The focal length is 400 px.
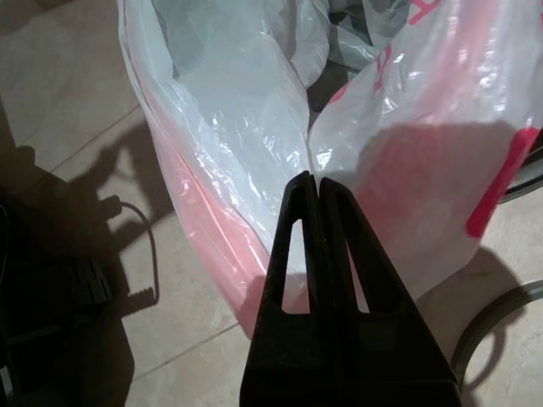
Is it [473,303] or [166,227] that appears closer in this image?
[473,303]

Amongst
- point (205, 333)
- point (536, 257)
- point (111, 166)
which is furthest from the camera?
point (111, 166)

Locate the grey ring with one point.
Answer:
[542,291]

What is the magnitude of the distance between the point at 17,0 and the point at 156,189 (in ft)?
1.265

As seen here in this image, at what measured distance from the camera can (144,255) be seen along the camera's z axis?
519 mm

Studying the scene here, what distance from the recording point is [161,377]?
0.500 m

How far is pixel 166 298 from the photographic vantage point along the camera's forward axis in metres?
0.505

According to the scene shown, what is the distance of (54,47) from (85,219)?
256 millimetres

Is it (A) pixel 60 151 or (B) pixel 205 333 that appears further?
(A) pixel 60 151

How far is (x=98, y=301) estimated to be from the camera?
0.459m

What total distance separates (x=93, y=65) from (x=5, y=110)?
0.164 m

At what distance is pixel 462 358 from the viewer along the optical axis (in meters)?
0.390

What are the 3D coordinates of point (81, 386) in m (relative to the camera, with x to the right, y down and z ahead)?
(-0.248, 0.238, 0.534)

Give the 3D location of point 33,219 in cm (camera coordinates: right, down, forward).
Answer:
(-33.6, 2.2, 58.1)

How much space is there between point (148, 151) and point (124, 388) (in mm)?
302

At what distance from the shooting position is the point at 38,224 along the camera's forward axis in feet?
1.897

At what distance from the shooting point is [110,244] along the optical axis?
1.763ft

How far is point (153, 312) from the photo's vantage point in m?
0.510
